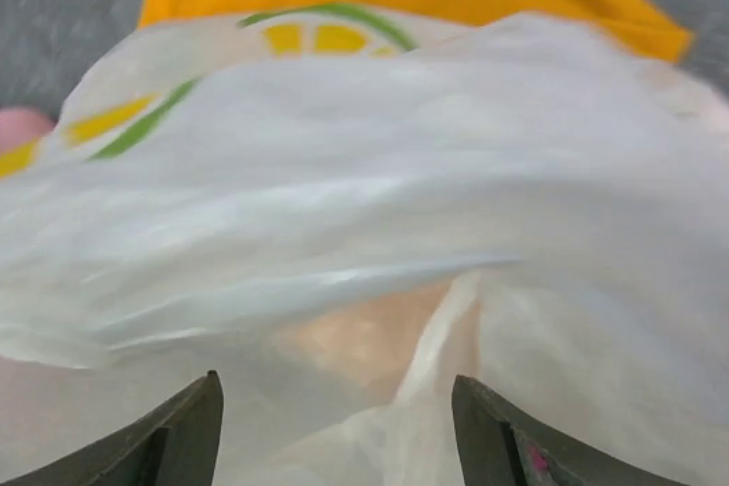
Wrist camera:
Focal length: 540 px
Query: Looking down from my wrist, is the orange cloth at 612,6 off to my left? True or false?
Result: False
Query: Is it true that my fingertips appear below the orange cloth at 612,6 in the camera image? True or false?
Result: True.
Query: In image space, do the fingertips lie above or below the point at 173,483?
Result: The fingertips appear above the point at 173,483 in the camera image.
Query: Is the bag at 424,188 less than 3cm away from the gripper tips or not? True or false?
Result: False
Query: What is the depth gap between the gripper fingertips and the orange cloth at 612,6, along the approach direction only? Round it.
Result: 7in more.
